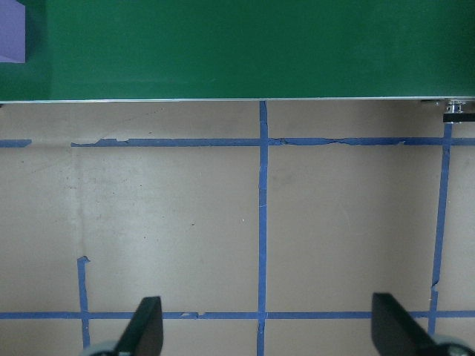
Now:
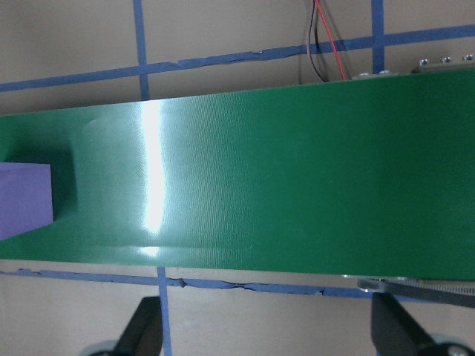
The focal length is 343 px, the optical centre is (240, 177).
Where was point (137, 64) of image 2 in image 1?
out of view
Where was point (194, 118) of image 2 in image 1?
out of view
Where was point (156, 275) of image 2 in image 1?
[258, 135]
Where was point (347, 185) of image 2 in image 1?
[464, 28]
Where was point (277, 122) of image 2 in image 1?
out of view
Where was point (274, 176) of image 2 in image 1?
[412, 19]
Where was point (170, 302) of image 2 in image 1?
[270, 161]
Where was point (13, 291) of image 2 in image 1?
[90, 165]
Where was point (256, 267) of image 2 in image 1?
[392, 93]
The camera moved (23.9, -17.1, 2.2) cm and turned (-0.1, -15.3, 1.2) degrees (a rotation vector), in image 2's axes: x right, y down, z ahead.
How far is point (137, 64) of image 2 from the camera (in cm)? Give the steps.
Same point in image 1: out of view, so can't triangulate
Estimated depth ≈ 36.8 cm
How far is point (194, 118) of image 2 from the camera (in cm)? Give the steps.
Same point in image 1: out of view, so can't triangulate
Estimated depth ≈ 28.8 cm
